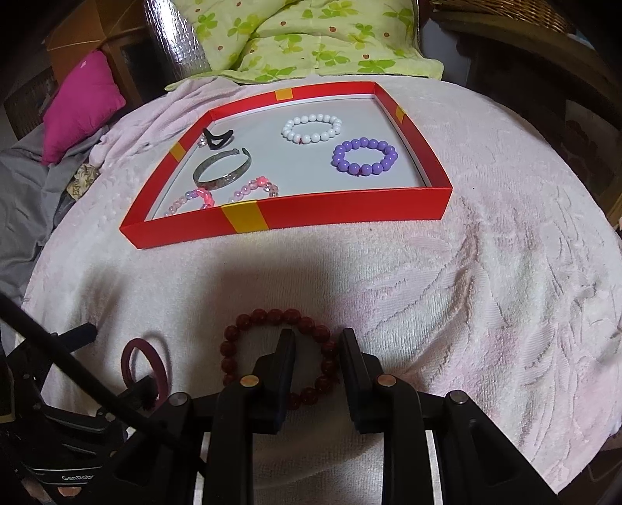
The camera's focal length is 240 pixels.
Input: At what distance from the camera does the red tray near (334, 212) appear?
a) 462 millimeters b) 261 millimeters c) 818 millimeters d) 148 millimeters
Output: d
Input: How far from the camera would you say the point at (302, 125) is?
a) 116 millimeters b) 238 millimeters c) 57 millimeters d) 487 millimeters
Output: b
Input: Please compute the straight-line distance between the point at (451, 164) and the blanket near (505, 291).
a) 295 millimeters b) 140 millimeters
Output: b
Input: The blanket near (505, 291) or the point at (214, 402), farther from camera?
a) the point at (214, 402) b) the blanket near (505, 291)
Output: b
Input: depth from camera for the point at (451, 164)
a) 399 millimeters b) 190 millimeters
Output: b
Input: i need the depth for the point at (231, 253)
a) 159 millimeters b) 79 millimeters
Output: a
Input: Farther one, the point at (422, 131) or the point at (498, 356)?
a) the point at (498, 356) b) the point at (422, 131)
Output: b
